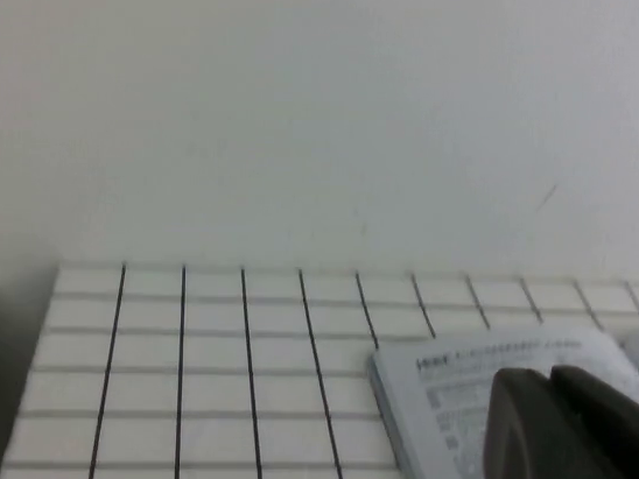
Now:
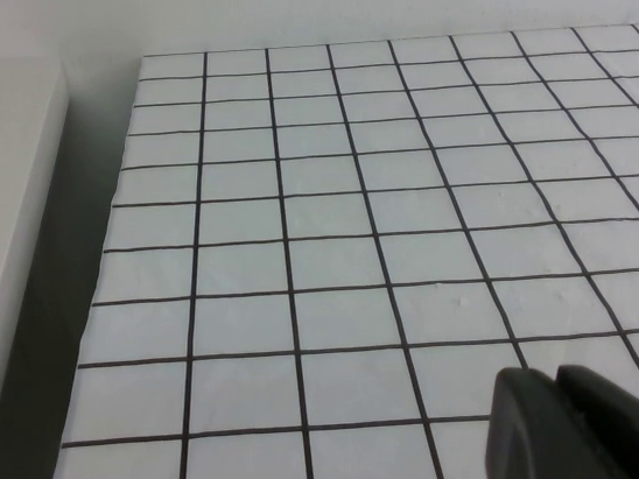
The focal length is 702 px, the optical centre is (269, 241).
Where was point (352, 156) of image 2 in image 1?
[253, 417]
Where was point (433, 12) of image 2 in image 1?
[341, 249]
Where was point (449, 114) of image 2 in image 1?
[347, 370]
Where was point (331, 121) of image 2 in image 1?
[237, 369]
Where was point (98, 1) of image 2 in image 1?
[23, 215]
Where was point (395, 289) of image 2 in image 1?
out of view
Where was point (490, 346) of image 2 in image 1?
out of view
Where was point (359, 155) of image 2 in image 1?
[260, 416]
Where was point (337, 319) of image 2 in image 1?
out of view
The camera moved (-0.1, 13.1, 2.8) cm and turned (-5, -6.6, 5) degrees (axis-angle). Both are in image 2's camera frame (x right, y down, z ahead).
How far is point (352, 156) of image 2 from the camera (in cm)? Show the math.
Same point in image 1: (253, 417)
Lens distortion: small
With the camera's turn undone = (253, 417) rotated by (5, 6.6, -5) degrees = (346, 351)
Disparity in y = 351 - 156 = 195 px
Pixels from centre = 351 - 241 = 110 px
Depth = (focal length * move down - pixels from centre * move ahead) / disparity = (702 * 13.1 - 110 * 2.8) / 195 = (9196.2 - 308) / 195 = 8888.2 / 195 = 45.6 cm
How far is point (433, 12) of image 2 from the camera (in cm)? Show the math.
Same point in image 1: (341, 249)
Lens distortion: small
With the camera's turn undone = (341, 249) rotated by (5, 6.6, -5) degrees = (422, 177)
Disparity in y = 177 - 12 = 165 px
Pixels from centre = 177 - 241 = -64 px
Depth = (focal length * move down - pixels from centre * move ahead) / disparity = (702 * 13.1 - (-64) * 2.8) / 165 = (9196.2 - (-179.2)) / 165 = 9375.4 / 165 = 56.8 cm
